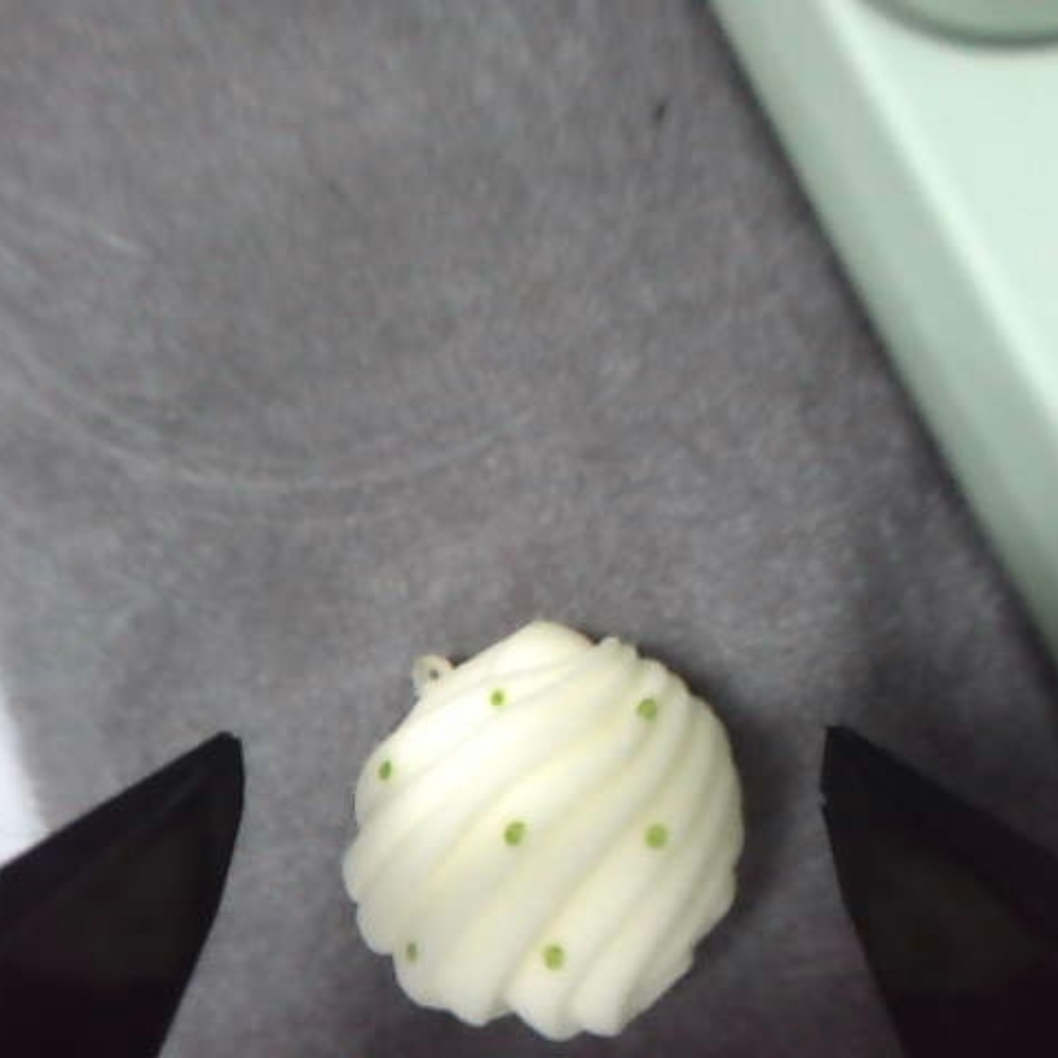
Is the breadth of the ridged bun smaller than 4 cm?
No
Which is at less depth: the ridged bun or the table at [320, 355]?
The ridged bun, I think.
